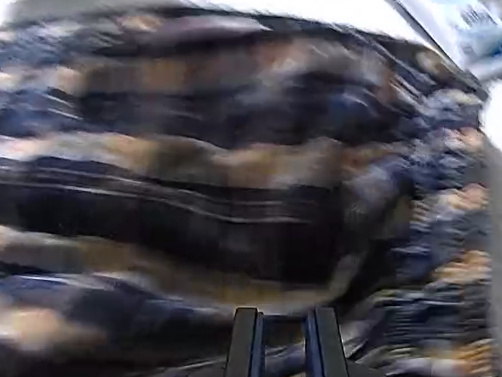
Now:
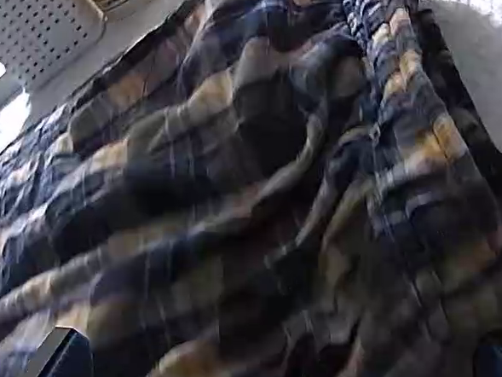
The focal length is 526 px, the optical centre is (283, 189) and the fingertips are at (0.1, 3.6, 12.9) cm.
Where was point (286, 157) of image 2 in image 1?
[310, 276]
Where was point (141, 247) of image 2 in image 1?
[121, 275]
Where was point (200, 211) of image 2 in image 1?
[198, 275]
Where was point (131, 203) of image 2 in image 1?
[128, 221]
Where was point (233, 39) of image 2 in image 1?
[305, 114]
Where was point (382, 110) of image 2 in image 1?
[429, 293]
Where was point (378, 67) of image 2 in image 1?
[435, 234]
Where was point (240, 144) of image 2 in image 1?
[271, 237]
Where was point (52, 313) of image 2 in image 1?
[13, 299]
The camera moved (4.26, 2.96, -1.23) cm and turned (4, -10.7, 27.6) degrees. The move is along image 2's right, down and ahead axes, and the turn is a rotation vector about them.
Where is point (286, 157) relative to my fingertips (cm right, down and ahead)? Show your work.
Same point in image 1: (310, 276)
Lens distortion: small
Corrected for the turn = (310, 276) rotated by (-4, 10.7, -27.6) degrees = (456, 269)
Parallax in x = 456 - 286 = 170 px
Pixels from centre = 456 - 283 = 173 px
Depth = (focal length * move right - pixels from centre * move ahead) / parallax = (526 * 4.26 - 173 * (-1.23)) / 170 = (2240.76 - (-212.79)) / 170 = 2453.55 / 170 = 14.4 cm
Right of the camera = (x - centre x) * depth / focal length = (286 - 283) * 14.4 / 526 = 0.1 cm
Down from the camera = (y - centre y) * depth / focal length = (157 - 189) * 14.4 / 526 = -0.9 cm
Offset = (right, down, depth) - fingertips = (0.1, -0.9, 14.4) - (0.1, 3.6, 12.9) = (0.0, -4.5, 1.5) cm
Between the fingers? no
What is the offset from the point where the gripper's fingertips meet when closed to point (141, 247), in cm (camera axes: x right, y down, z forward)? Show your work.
Same point in image 1: (121, 275)
Lens distortion: small
Corrected for the turn = (121, 275) rotated by (-4, 10.7, -27.6) degrees = (284, 351)
Parallax in x = 284 - 141 = 143 px
Pixels from centre = 284 - 283 = 1 px
Depth = (focal length * move right - pixels from centre * move ahead) / parallax = (526 * 4.26 - 1 * (-1.23)) / 143 = (2240.76 - (-1.23)) / 143 = 2241.99 / 143 = 15.7 cm
Right of the camera: about -4.4 cm
Down from the camera: about 1.8 cm
Offset = (right, down, depth) - fingertips = (-4.4, 1.8, 15.7) - (0.1, 3.6, 12.9) = (-4.5, -1.8, 2.8) cm
Between the fingers? no
